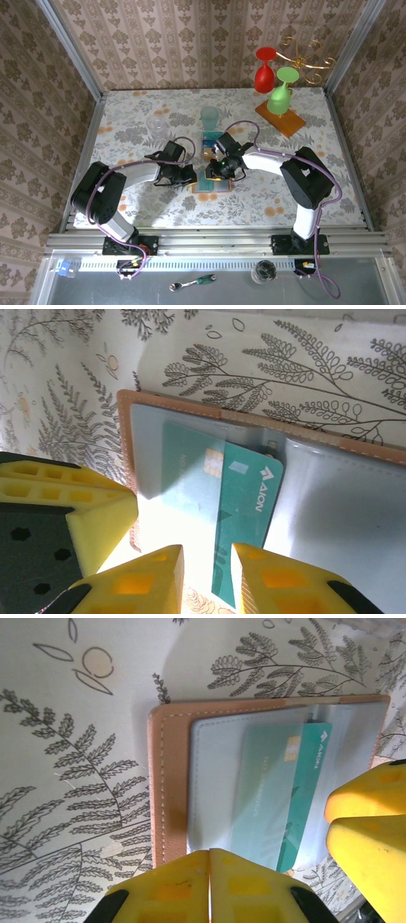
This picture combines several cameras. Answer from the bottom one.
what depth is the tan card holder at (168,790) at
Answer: roughly 8.3cm
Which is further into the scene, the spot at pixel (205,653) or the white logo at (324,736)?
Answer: the white logo at (324,736)
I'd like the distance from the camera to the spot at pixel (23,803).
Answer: roughly 6.4cm
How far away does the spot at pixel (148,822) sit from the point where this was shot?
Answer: roughly 8.8cm
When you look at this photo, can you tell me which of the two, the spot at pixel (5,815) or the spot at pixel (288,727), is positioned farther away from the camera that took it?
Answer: the spot at pixel (288,727)
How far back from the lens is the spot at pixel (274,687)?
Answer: roughly 10.1cm
